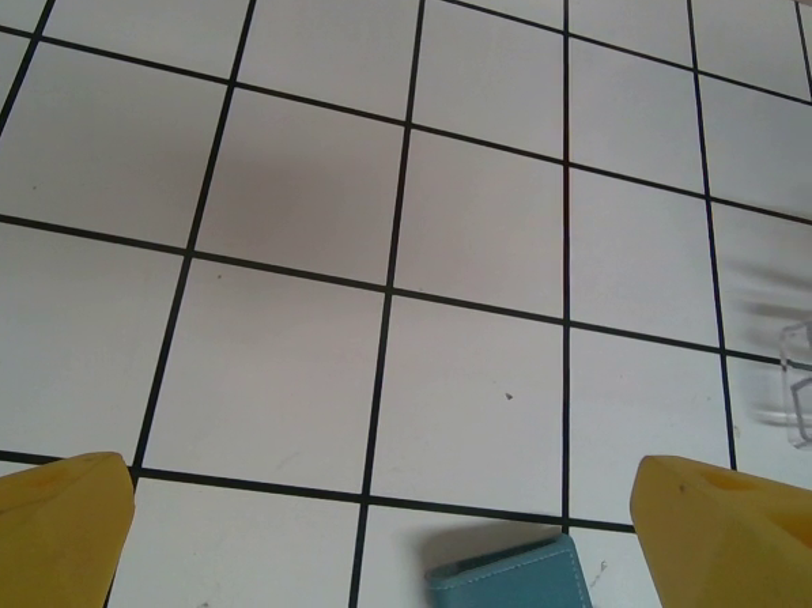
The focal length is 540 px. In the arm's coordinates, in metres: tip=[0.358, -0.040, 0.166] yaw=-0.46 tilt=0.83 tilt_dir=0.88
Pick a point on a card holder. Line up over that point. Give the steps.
Card holder: pixel (506, 580)
Spot straight below the gripper: (293, 477)
Gap right in the image ~ 0.091 m
Gap up in the image ~ -0.042 m
Image right, in the arm's axes = (cos(yaw), sin(yaw)) = (cos(-0.46), sin(-0.46)) = (0.896, -0.444)
Image up, in the arm's axes = (-sin(yaw), cos(yaw)) = (0.444, 0.896)
Move = gap right * image right + gap up * image up = 0.091 * (0.896, -0.444) + (-0.042) * (0.444, 0.896) = (0.063, -0.078) m
Goal = tip + move = (0.358, -0.040) + (0.063, -0.078) = (0.421, -0.118) m
Length of the move = sqrt(0.063**2 + (-0.078)**2) = 0.100 m
Lined up before moving (within 0.02 m)? 0.100 >= 0.02, so no
